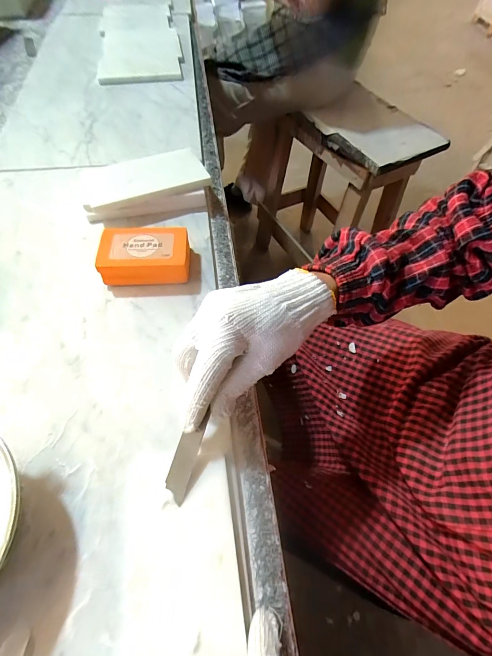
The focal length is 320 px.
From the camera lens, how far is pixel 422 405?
38.6cm

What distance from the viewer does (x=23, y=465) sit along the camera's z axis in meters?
0.25

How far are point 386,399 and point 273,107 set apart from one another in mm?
985

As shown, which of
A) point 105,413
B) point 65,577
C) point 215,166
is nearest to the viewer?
point 65,577

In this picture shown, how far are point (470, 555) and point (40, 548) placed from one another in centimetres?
36.4

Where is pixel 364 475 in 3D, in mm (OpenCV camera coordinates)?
(139, 174, 362)

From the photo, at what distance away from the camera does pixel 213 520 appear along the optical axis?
0.741 ft

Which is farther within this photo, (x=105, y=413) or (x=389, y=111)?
(x=389, y=111)

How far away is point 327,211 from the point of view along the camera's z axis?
4.924 feet

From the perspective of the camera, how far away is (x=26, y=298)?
35.0cm

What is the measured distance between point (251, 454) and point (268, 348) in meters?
0.10

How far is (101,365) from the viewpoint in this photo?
0.30 meters

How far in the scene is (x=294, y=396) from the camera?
0.55 m

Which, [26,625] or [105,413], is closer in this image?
[26,625]

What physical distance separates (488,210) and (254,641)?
366 mm

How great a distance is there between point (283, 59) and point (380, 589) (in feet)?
3.79

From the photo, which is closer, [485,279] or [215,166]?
[485,279]

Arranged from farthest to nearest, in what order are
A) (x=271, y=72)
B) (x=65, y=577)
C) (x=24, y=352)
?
1. (x=271, y=72)
2. (x=24, y=352)
3. (x=65, y=577)

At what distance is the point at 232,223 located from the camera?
1.64 metres

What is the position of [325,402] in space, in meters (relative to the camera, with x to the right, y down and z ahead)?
(0.110, 0.104, 0.434)

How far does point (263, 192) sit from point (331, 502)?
4.586 feet

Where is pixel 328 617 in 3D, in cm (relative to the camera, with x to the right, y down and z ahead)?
(21.8, 76.3, 78.7)

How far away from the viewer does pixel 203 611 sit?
0.20m
